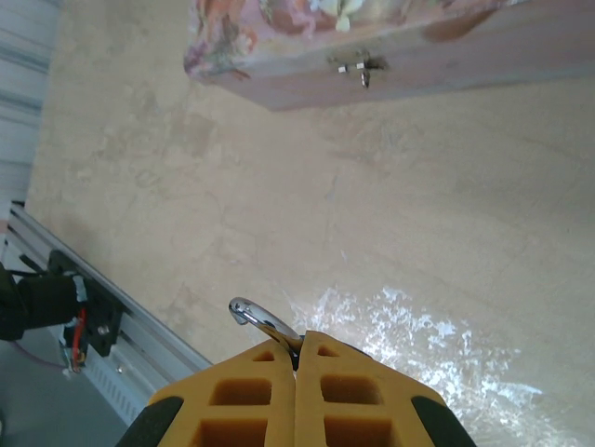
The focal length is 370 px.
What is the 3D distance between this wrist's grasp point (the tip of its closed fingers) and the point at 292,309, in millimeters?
196

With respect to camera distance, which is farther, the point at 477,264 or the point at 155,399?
the point at 477,264

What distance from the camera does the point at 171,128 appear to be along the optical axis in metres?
0.392

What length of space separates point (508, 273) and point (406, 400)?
0.171 meters

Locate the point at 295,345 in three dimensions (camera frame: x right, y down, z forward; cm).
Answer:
(0.0, 2.9, 8.5)

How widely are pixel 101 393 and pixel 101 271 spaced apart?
0.485ft

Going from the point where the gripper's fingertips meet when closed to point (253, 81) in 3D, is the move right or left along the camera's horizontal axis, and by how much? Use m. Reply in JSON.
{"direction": "left", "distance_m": 0.027}

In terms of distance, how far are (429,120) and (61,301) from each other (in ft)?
1.482

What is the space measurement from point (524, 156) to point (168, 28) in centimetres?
38.2

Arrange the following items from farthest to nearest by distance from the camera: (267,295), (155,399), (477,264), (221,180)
(221,180) > (267,295) > (477,264) > (155,399)

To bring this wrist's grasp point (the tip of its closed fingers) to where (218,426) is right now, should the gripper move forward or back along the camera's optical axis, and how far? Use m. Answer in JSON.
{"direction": "back", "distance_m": 0.034}

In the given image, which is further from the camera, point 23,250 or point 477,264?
point 23,250

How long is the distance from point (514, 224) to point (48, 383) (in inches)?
24.82

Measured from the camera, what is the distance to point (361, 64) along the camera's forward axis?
0.186 meters

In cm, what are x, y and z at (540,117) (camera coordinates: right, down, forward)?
(13.3, -5.6, 19.7)

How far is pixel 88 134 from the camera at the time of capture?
502 mm

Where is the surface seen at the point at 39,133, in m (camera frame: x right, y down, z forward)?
(-0.429, -0.147, 0.609)

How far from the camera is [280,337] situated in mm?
85

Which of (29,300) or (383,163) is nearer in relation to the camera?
(383,163)

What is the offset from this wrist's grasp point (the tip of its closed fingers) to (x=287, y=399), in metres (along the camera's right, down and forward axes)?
(-0.002, -0.003, -0.030)

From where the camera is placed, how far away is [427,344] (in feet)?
0.740

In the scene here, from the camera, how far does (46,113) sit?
597 millimetres

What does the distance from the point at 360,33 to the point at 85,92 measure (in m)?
0.489

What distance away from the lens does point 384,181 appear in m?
0.248

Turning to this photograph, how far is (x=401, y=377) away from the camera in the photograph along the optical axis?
0.071 m

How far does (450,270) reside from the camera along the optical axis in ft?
0.721

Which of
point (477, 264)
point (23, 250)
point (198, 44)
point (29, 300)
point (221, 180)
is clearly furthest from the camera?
point (23, 250)
